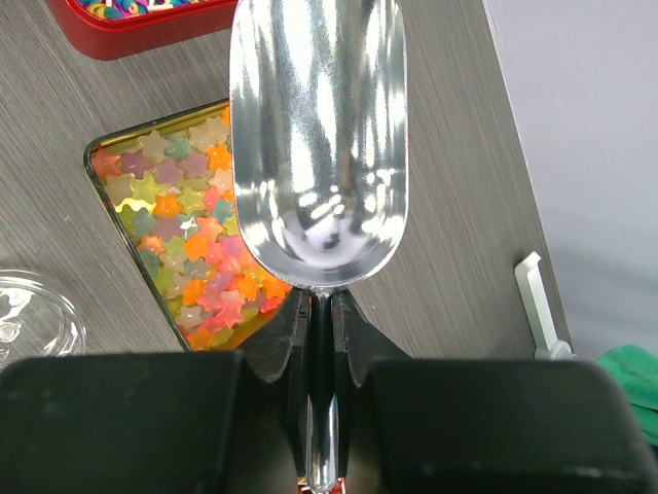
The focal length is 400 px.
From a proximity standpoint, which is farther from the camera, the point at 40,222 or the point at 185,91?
the point at 185,91

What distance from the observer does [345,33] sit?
0.358ft

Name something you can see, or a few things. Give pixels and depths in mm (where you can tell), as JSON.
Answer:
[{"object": "empty metal scoop", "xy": [319, 134], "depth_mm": 121}, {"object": "gold tray", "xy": [95, 170]}]

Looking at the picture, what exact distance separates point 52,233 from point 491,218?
0.482 meters

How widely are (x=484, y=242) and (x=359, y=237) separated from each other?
0.444 metres

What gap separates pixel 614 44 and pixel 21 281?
587 millimetres

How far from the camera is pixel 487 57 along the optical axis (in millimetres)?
512

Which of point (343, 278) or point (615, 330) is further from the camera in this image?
point (615, 330)

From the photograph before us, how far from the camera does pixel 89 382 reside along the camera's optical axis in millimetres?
34

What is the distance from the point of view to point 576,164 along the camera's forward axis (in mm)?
520

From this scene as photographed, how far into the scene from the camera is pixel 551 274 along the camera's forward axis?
0.625m

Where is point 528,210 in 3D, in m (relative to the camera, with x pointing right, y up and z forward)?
(0.288, 0.052, 0.581)

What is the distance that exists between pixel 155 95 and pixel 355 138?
24.0 cm

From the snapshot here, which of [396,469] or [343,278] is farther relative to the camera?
[343,278]

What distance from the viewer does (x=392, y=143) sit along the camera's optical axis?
0.127 meters

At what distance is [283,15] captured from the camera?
10.8 centimetres

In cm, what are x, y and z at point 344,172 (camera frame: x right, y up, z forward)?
(0.4, 2.3, 12.6)

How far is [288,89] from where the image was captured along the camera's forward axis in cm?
11.2
